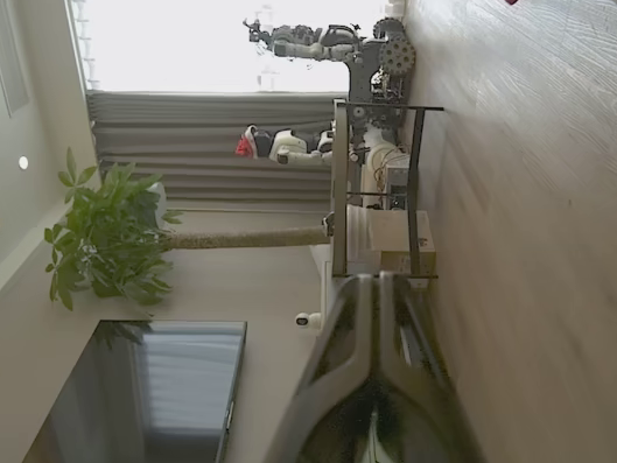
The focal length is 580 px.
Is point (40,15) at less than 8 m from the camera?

Yes.

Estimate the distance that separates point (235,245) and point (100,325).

About 80.7 cm, straight-line.

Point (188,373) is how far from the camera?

Close to 282.8 cm.

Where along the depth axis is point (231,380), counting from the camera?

275.5 cm, roughly.

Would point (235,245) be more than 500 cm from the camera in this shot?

No.

